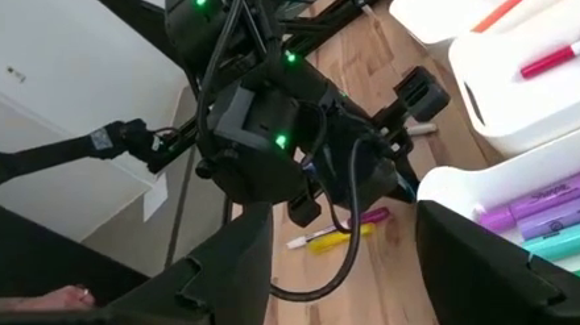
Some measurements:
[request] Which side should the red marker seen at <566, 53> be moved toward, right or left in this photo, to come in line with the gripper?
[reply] Left.
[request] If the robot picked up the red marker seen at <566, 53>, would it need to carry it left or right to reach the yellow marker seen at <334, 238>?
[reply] Left.
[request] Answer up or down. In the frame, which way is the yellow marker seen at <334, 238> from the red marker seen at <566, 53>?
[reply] Down.
